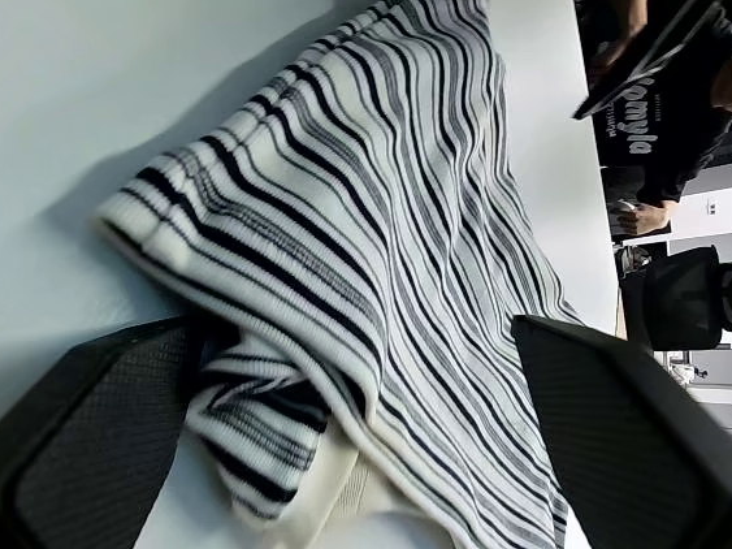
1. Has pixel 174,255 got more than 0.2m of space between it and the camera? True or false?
false
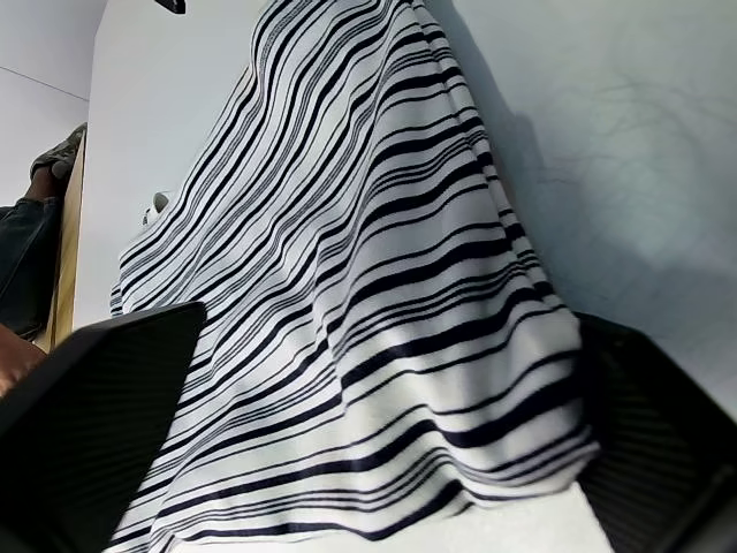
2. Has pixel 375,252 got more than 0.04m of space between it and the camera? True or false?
true
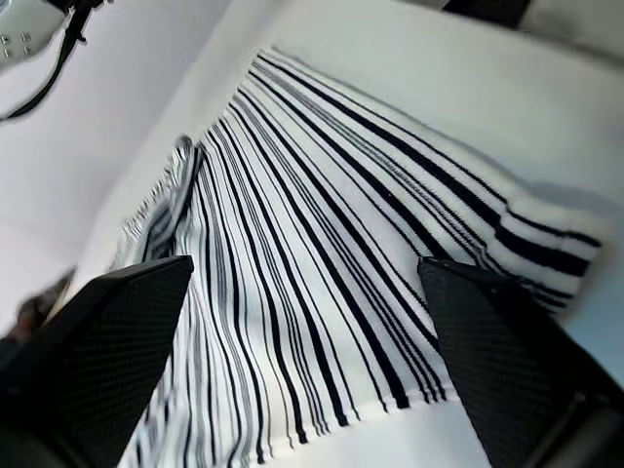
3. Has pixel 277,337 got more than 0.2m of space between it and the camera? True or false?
false
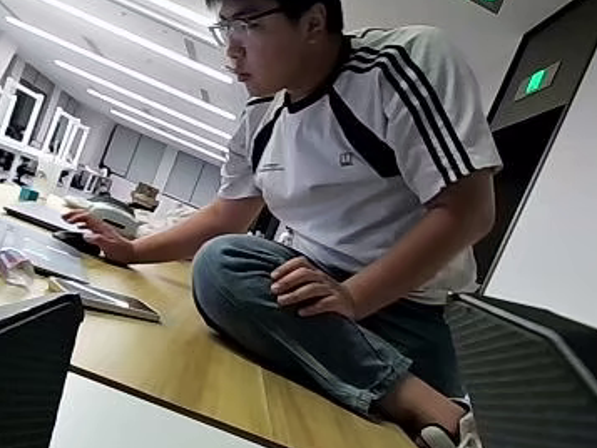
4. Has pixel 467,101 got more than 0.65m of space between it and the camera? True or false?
true
